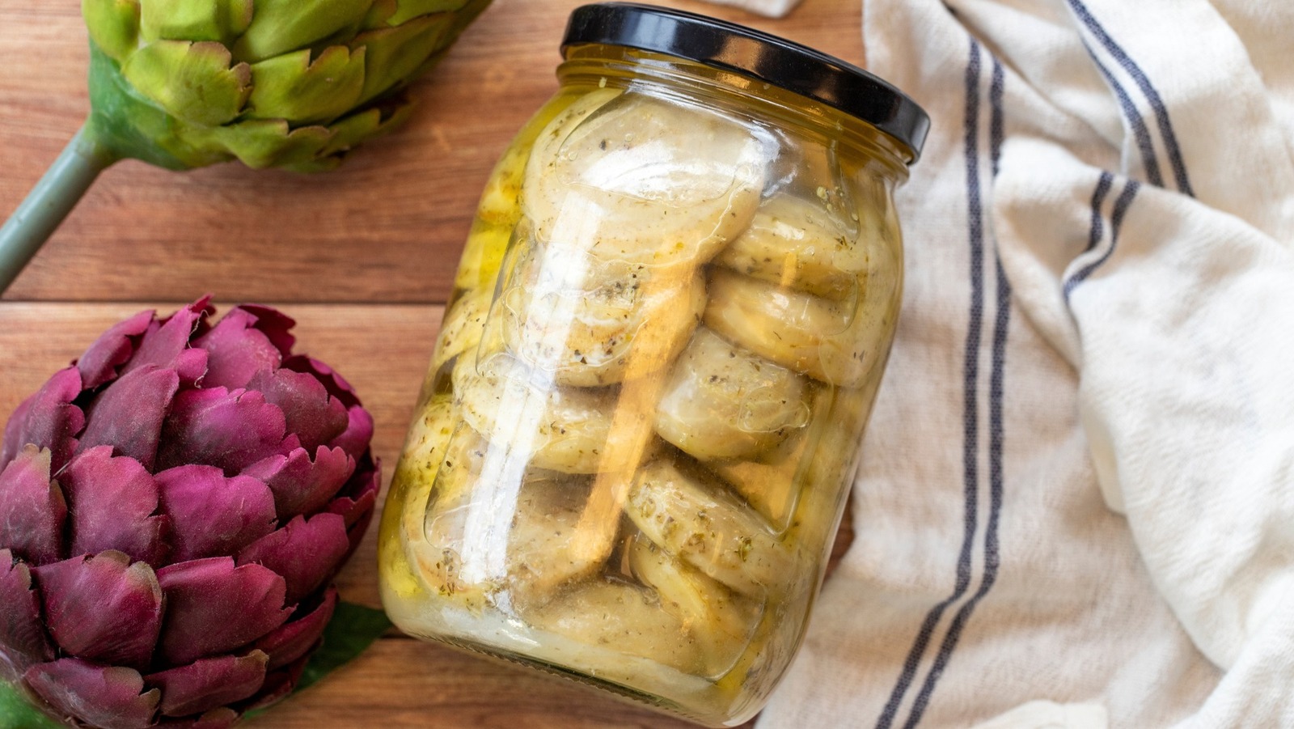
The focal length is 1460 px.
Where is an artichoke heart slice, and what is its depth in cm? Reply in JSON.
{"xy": [644, 180], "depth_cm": 34.5}
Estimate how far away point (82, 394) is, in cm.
36.6
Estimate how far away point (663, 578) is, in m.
0.340
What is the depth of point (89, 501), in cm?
34.4
